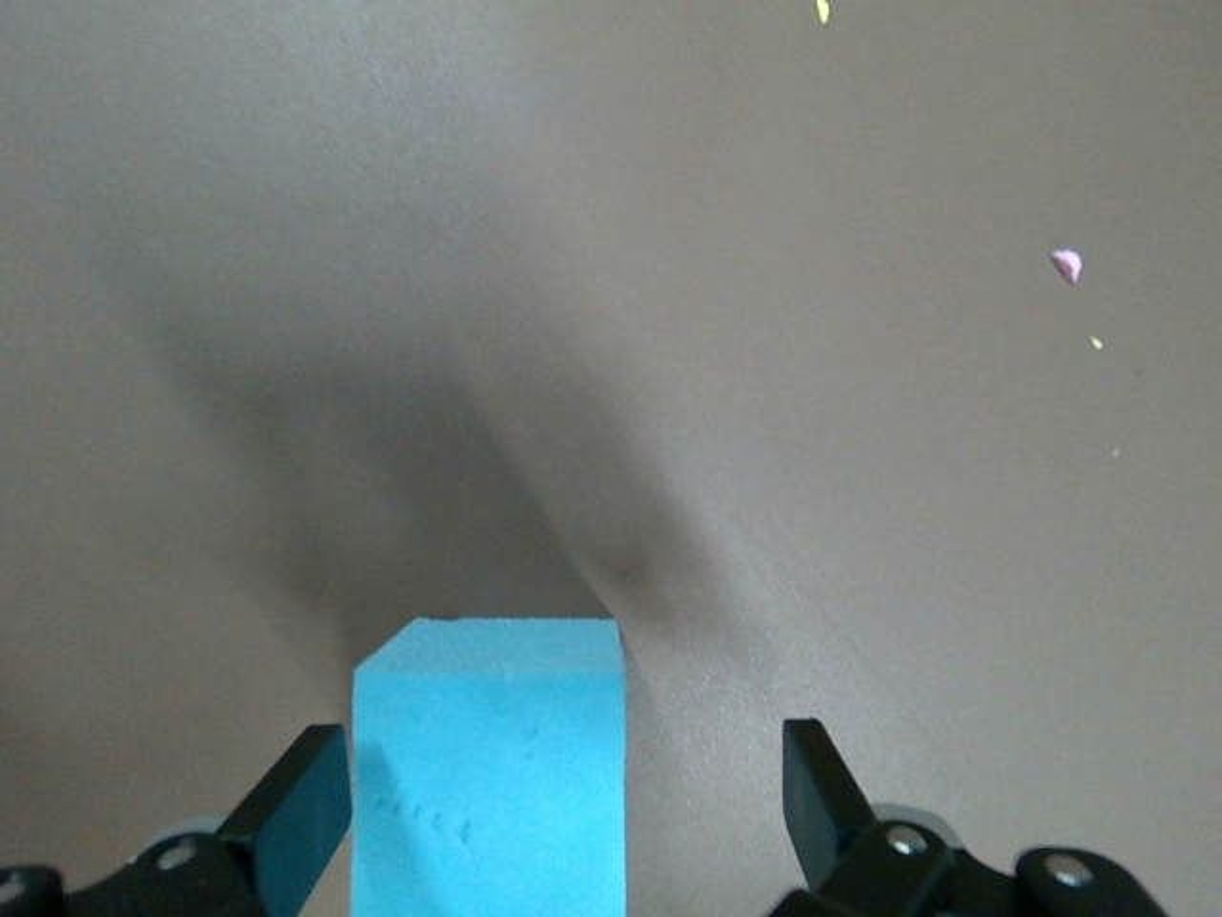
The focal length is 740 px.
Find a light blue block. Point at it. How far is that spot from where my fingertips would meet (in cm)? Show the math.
Where the fingertips would meet: at (566, 730), depth ≈ 16.4 cm
Light blue block: at (489, 721), depth ≈ 15.1 cm
Ahead = object depth - fingertip depth = 15.1 - 16.4 = -1.3 cm
Right of the fingertips ≈ -1.5 cm
Down from the fingertips ≈ -0.7 cm
Distance = √(ahead² + right² + down²) = √((-1.3)² + (-1.5)² + (-0.7)²) = 2.1 cm
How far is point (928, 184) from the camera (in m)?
0.222
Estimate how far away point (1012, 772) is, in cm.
21.8
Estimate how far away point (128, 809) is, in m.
0.204
